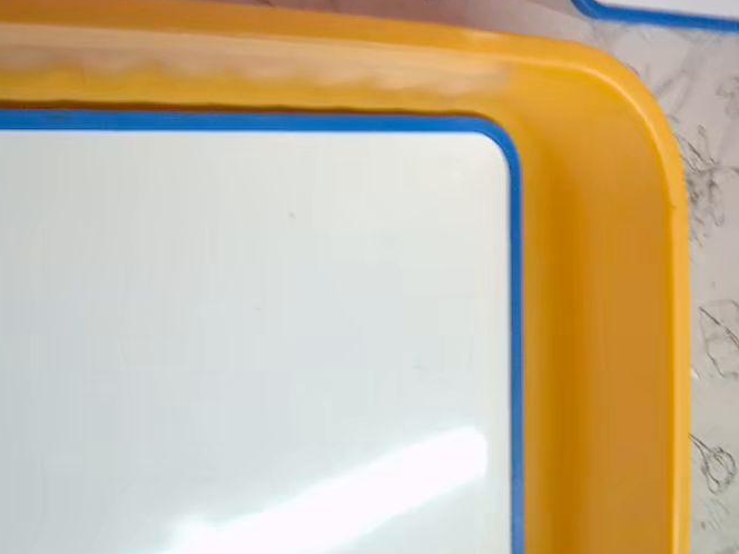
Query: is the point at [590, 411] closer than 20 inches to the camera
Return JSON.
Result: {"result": true}
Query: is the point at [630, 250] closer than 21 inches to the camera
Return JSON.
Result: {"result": true}
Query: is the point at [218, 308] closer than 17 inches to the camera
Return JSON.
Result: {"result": true}
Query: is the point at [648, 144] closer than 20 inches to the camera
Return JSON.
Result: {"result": true}
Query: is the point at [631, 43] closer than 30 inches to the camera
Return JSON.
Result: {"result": true}
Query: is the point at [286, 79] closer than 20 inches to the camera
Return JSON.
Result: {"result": true}
